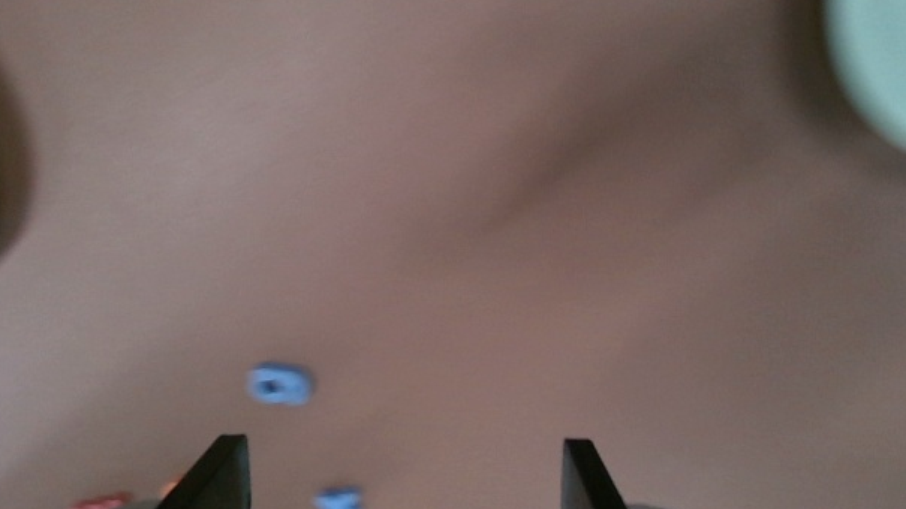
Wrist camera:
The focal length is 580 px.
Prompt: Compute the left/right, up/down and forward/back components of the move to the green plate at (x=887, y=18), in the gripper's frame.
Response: right: 9.1 inches, up: 6.2 inches, forward: 5.6 inches

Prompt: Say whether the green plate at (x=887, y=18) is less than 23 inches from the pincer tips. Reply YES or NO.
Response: YES

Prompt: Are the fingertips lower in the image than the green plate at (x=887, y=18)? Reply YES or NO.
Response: YES

